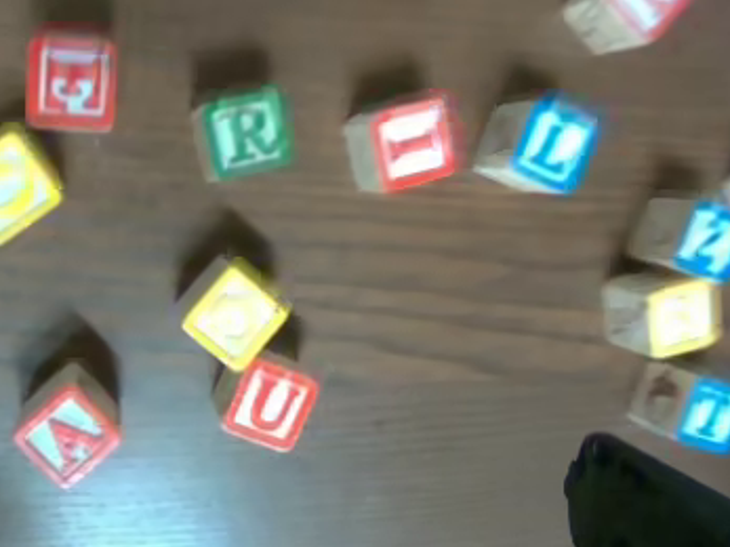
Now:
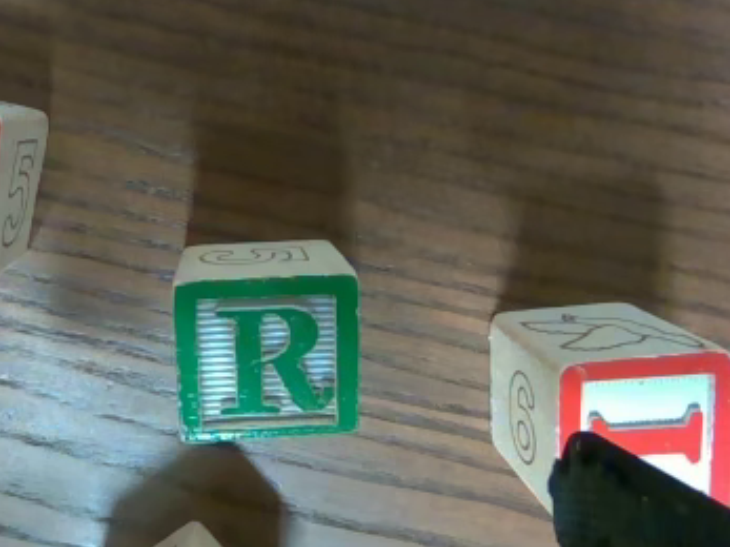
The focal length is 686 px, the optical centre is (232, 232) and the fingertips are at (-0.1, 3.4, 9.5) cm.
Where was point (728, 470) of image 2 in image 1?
[447, 149]
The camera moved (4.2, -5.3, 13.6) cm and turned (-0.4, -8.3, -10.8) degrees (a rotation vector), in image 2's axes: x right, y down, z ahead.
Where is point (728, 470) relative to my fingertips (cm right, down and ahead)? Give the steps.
In image 1: (447, 149)
Lens distortion: small
Without the rotation = (447, 149) rotated by (0.4, 8.3, 10.8) degrees = (575, 193)
Shift in y = 193 − 470 = -277 px
Pixels from centre = 193 − 232 = -39 px
Depth = (focal length × move down − pixels from centre × move ahead) / shift = (686 × (-5.3) − (-39) × 13.6) / (-277) = (-3635.8 − (-530.4)) / (-277) = -3105.4 / (-277) = 11.2 cm
Right of the camera = (x − centre x) × depth / focal length = (728 − 232) × 11.2 / 686 = 8.1 cm
Down from the camera = (y − centre y) × depth / focal length = (470 − 232) × 11.2 / 686 = 3.9 cm
From the fingertips = (right, down, depth) − fingertips = (8.1, 3.9, 11.2) − (-0.1, 3.4, 9.5) = (8.2, 0.5, 1.7) cm
If I closed now, would that point be between the fingertips? no
